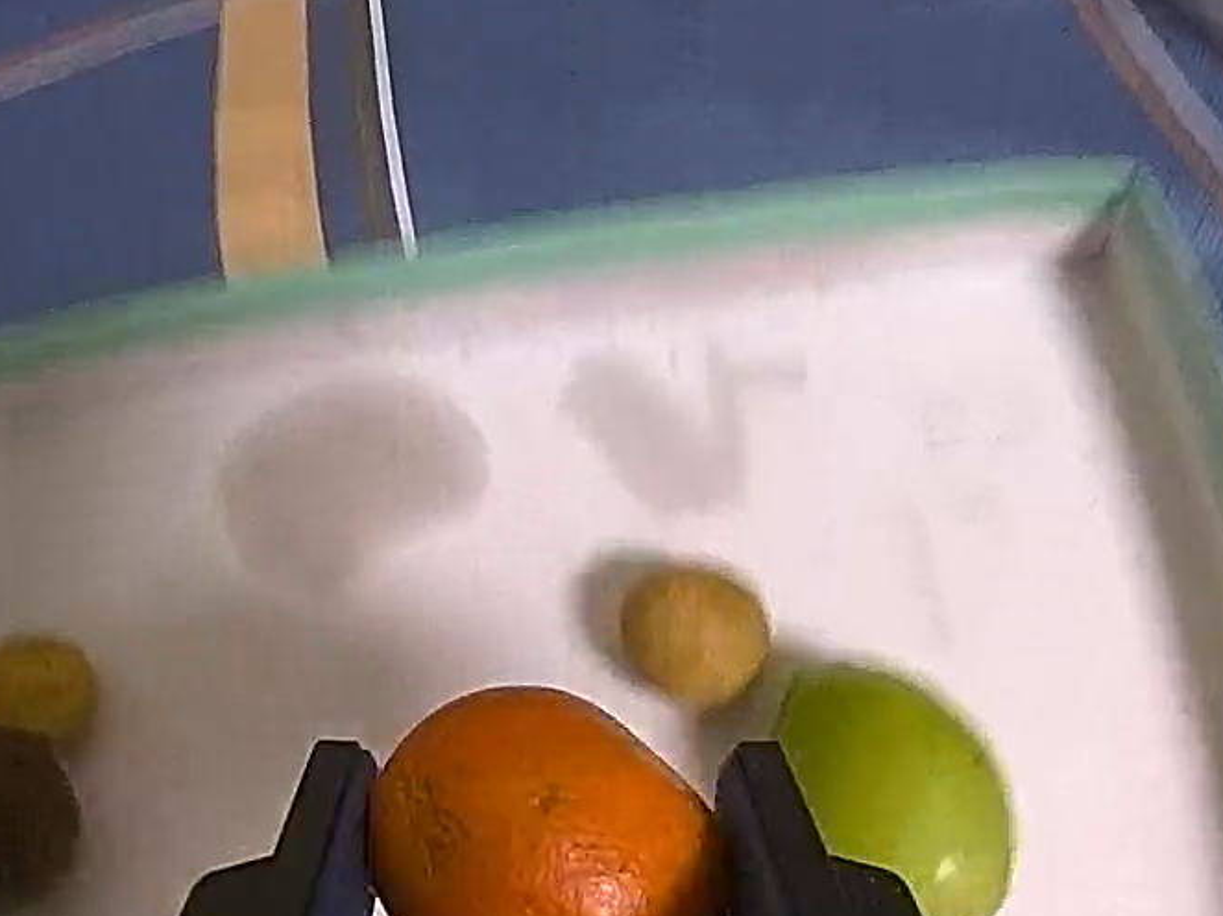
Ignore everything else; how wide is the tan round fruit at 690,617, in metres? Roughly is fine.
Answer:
My estimate is 0.03 metres.
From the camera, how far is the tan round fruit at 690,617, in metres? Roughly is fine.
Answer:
Its depth is about 0.19 metres.
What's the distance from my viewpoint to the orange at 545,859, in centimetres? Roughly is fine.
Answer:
That's 10 centimetres.
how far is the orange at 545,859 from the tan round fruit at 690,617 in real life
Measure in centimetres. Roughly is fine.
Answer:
10 centimetres
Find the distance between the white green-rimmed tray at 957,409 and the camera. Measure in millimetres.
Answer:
That's 220 millimetres.
